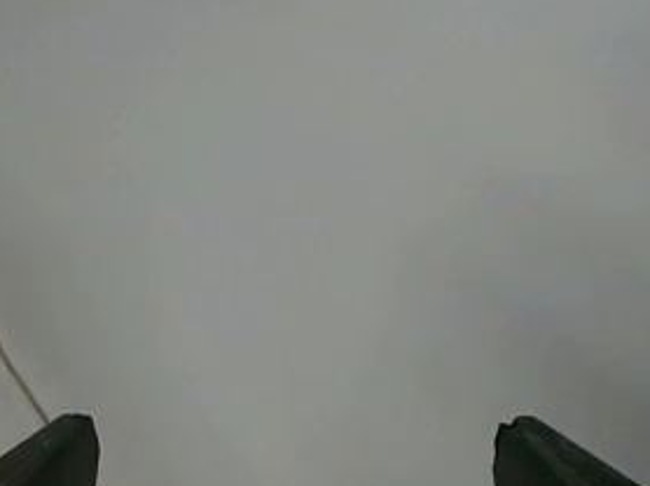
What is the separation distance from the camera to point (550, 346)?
1.114 feet

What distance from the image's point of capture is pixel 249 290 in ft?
1.464

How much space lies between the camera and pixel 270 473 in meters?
0.428

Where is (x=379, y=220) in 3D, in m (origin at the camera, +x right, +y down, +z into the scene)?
(0.023, -0.009, 0.397)

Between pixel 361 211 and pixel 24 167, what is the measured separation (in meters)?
0.282

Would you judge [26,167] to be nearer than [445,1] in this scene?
No

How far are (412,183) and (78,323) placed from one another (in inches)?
9.73

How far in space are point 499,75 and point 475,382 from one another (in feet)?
0.393

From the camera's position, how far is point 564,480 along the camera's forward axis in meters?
0.112

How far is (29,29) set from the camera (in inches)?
23.56

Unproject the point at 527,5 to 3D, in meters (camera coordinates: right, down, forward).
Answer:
(0.077, -0.090, 0.359)

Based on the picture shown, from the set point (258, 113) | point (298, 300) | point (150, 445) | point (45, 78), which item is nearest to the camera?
point (298, 300)

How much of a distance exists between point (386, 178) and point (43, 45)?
0.295 meters

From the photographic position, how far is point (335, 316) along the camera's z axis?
0.409 metres

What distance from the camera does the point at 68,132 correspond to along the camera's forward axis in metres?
0.559

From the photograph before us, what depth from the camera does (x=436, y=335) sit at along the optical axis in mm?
374

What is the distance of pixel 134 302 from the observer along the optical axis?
50.5 cm

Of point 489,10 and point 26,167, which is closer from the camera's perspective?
point 489,10

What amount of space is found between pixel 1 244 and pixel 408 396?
0.339 meters

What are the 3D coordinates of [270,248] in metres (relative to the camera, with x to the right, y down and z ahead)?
(-0.026, 0.003, 0.440)

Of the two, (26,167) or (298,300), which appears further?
(26,167)

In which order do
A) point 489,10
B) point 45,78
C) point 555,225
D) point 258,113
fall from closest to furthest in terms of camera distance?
point 555,225 → point 489,10 → point 258,113 → point 45,78

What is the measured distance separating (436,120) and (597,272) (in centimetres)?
9.5
